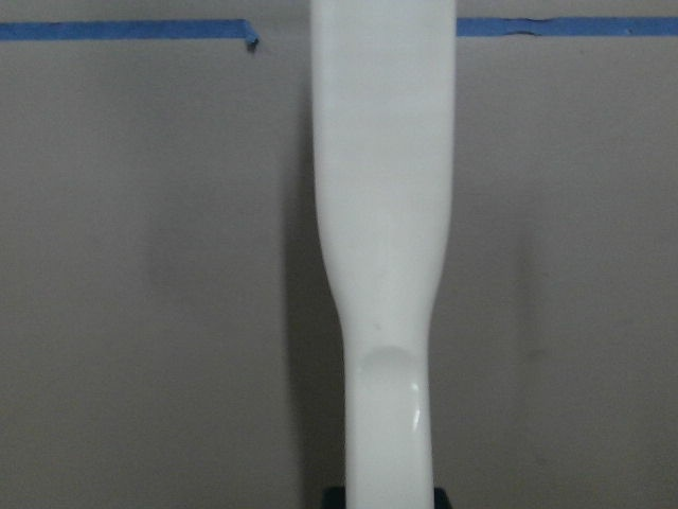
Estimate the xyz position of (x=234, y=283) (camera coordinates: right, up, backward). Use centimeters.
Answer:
(-5.7, -1.7, -26.3)

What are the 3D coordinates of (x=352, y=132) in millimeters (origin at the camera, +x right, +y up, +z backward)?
(3, 33, -132)

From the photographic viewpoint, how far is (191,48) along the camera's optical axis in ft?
0.84

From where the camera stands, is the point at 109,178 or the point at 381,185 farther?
the point at 109,178

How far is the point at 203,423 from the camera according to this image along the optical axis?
0.875 ft

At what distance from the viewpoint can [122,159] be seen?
0.851 ft

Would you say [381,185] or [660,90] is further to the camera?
[660,90]

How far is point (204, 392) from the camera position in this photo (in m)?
0.27

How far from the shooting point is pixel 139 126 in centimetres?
25.8

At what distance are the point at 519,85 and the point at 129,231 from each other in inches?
8.69

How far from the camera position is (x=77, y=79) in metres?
0.26

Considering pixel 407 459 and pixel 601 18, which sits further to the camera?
pixel 601 18

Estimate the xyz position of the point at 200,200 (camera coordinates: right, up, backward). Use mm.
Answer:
(-74, 28, -261)

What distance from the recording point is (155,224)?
0.26 m

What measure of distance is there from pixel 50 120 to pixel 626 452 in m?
0.36

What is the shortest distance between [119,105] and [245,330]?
0.14 metres

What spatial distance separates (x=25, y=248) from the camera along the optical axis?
0.26 metres

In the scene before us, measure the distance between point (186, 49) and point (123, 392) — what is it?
18.6 cm

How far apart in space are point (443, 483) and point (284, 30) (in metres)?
0.26

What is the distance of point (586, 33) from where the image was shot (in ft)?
0.84

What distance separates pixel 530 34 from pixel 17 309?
310mm
